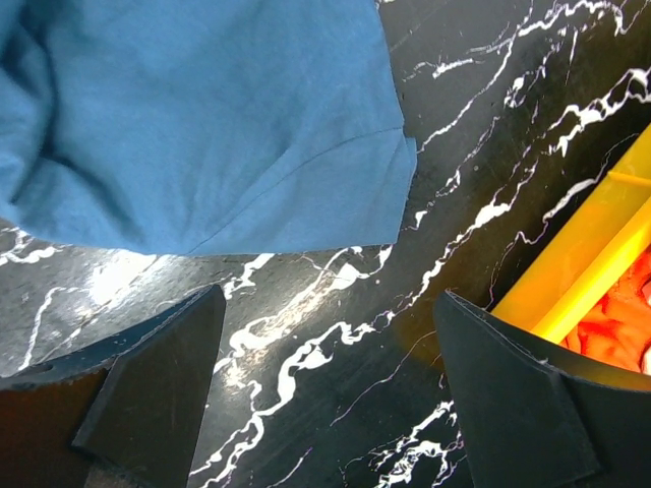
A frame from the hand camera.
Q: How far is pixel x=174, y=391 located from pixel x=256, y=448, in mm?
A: approx 207 mm
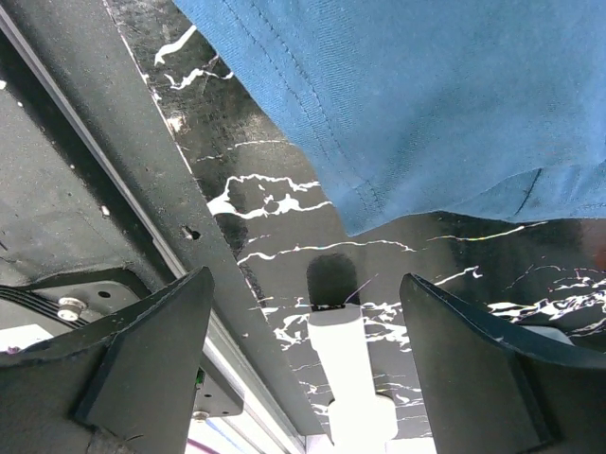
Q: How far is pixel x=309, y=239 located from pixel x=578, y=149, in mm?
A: approx 110 mm
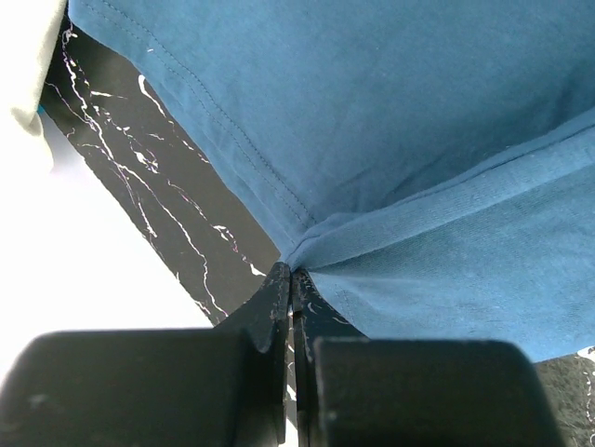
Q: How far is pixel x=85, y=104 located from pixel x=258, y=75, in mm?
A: approx 140 mm
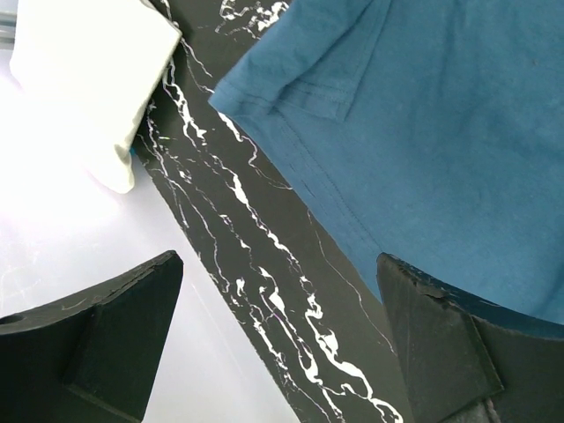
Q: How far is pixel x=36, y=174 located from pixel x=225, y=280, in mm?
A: approx 253 mm
